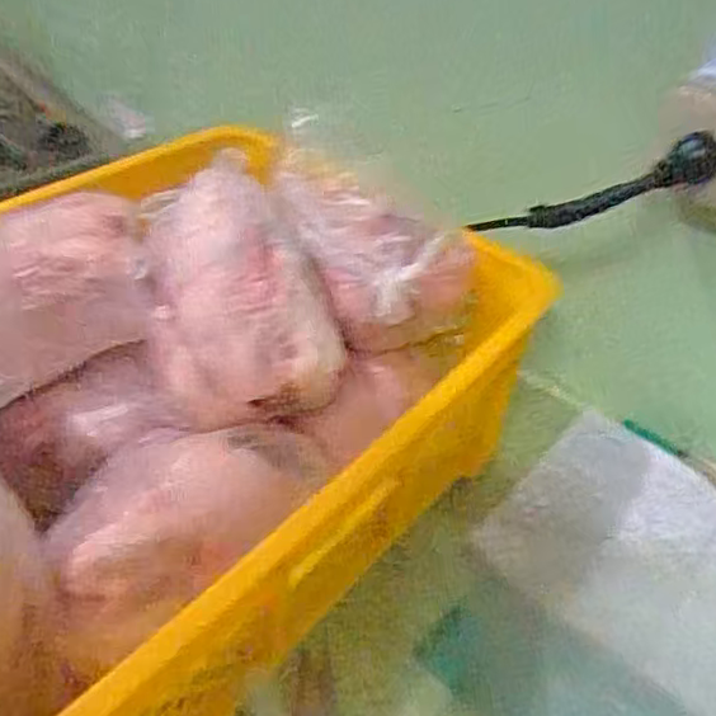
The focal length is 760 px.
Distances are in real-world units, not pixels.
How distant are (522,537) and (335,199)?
28.4 centimetres

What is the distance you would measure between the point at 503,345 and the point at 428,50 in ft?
0.66

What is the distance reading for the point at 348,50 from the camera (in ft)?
1.65

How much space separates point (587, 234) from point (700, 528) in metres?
0.25

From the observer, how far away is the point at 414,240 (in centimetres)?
52.0

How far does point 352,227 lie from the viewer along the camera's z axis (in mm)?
530

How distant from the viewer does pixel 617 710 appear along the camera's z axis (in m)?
0.48

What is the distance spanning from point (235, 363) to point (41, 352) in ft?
0.39

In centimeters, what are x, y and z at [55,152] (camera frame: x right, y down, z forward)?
(-37.1, -25.1, 93.1)

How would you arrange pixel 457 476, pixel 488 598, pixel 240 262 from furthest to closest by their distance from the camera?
1. pixel 457 476
2. pixel 488 598
3. pixel 240 262

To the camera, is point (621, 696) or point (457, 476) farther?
point (457, 476)

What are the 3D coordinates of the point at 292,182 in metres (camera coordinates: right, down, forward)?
(-0.049, -0.133, 0.575)

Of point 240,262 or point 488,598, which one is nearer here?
point 240,262

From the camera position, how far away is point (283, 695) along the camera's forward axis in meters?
0.45

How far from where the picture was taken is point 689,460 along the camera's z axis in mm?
651

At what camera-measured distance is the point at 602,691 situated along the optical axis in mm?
487

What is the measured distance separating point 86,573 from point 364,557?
0.669 feet

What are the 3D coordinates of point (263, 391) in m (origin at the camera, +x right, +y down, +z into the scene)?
(-0.057, 0.020, 0.461)

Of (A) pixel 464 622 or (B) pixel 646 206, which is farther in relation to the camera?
(B) pixel 646 206

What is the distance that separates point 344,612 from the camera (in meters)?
0.50

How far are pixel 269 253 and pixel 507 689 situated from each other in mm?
316

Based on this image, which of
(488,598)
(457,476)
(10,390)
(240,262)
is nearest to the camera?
(10,390)

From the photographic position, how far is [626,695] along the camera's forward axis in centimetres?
48.6
